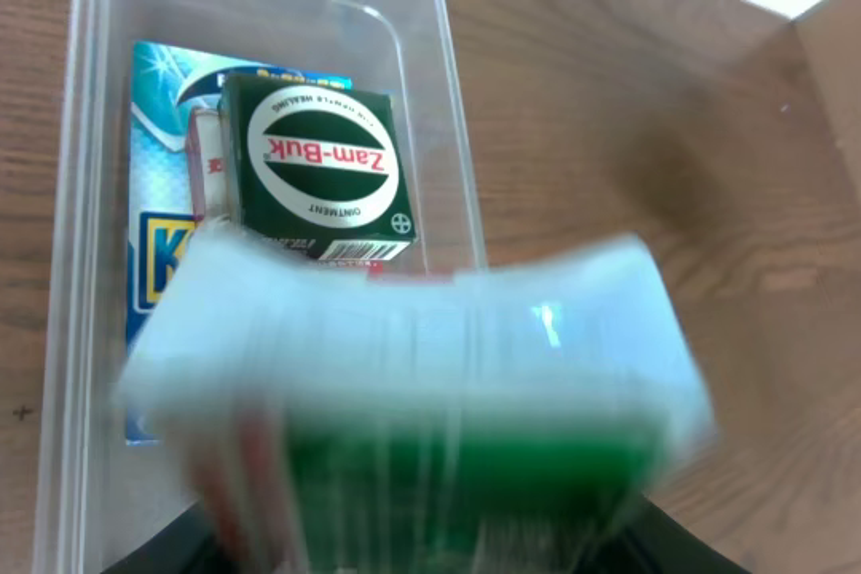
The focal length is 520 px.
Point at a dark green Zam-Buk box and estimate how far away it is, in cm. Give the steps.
Location: (318, 192)
Opposite edges: (228, 168), (401, 168)
Span in pixels = 401 - 228 = 173 px
True span: about 6.1 cm
Distance = focal length * true span / span in pixels = 520 * 6.1 / 173 = 18.3 cm
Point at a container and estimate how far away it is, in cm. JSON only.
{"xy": [112, 495], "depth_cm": 20.1}
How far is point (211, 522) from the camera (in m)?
0.07
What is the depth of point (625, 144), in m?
0.42
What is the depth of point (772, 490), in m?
0.38
